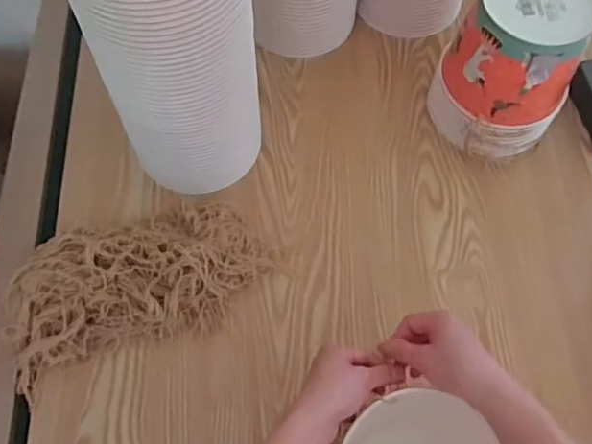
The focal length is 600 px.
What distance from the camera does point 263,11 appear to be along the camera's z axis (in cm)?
81.9

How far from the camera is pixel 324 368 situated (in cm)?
53.5

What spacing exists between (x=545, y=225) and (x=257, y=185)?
1.214 feet

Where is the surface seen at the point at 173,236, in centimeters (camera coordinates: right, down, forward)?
(-14.4, 1.7, 70.6)

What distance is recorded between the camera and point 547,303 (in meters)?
0.717

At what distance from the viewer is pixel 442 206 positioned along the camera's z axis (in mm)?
768

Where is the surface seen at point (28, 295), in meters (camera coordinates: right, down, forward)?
(-0.292, 0.080, 0.661)

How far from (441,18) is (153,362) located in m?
0.615

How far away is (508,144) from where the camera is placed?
2.467 ft

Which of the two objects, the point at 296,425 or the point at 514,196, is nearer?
the point at 296,425

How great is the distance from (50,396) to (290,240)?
324mm

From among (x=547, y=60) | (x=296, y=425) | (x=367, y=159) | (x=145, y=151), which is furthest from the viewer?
(x=367, y=159)

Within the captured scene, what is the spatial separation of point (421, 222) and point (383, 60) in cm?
25.9

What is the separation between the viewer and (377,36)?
87.6 centimetres

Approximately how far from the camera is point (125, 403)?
2.191ft

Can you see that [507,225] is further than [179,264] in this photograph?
Yes

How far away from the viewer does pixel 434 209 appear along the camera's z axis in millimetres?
767

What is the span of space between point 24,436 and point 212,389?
0.679 feet

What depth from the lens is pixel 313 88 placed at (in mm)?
839

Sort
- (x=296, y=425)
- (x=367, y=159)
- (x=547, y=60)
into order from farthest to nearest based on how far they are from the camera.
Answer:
(x=367, y=159) > (x=547, y=60) > (x=296, y=425)

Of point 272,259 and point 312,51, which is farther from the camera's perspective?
point 312,51

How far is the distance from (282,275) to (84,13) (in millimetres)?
363

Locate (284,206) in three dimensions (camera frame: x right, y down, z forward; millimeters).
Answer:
(-15, -20, 768)
